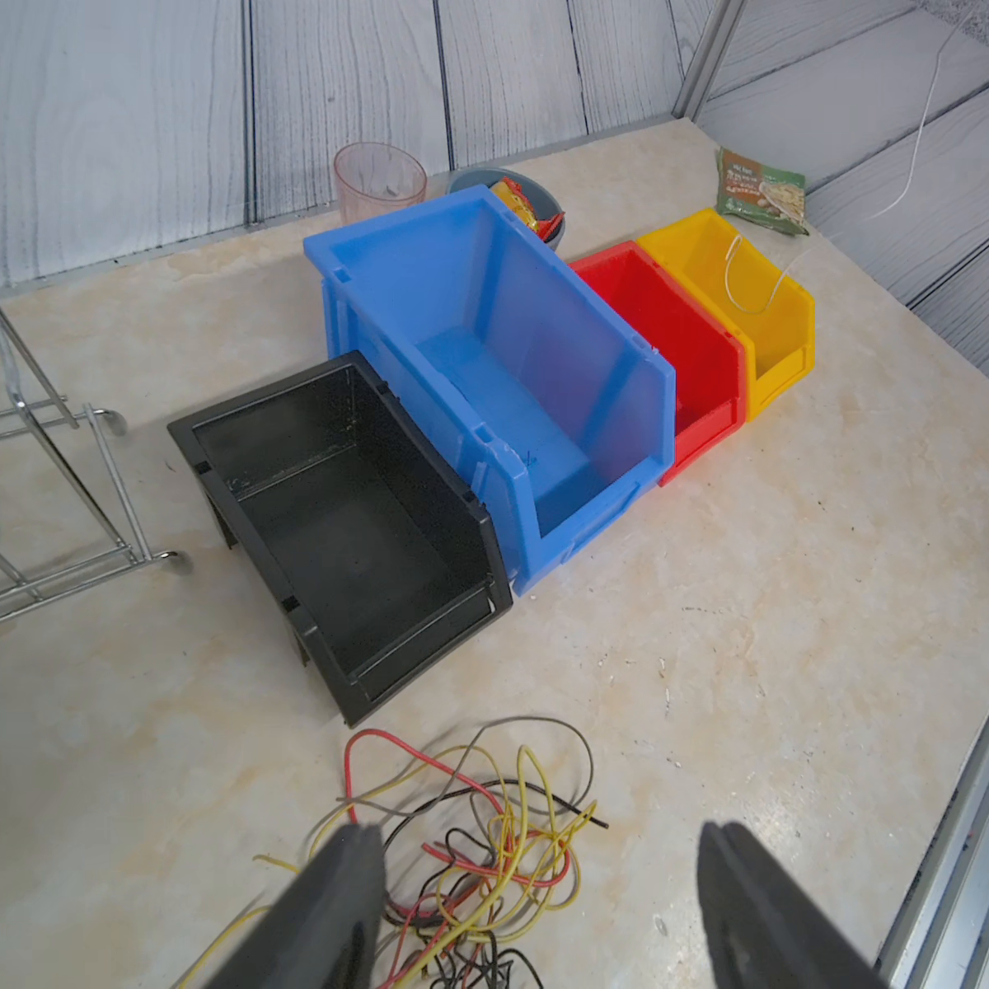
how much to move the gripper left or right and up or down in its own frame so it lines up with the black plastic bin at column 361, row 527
0.112 meters to the left, 0.084 meters down
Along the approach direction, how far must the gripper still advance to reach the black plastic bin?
0.273 meters
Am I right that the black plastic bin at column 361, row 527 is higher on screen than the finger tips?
yes
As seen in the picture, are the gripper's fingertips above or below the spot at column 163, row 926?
above
